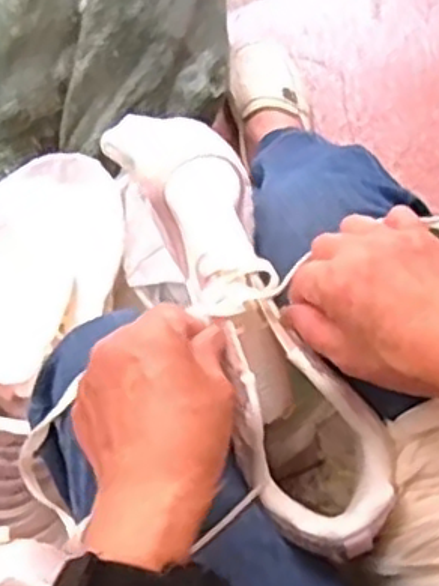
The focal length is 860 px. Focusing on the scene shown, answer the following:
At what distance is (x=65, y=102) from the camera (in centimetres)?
73.7

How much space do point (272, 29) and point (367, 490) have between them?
2.158 ft

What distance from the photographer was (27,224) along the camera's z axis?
0.679 meters

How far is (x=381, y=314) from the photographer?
0.397 m

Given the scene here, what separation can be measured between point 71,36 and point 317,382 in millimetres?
409

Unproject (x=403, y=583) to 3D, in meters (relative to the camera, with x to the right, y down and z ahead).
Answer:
(0.102, 0.161, 0.468)

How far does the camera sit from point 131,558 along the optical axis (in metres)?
0.334

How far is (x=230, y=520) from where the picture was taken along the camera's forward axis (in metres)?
0.453

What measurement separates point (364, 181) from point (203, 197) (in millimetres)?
104

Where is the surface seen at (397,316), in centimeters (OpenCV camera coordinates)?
(8.2, 1.1, 39.4)

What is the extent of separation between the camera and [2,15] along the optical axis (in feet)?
2.332

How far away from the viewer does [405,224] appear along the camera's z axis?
0.443m

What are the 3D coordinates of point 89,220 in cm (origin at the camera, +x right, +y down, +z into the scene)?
(-10.0, -5.6, 67.2)

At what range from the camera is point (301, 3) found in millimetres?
993

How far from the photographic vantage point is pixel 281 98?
89.3 cm
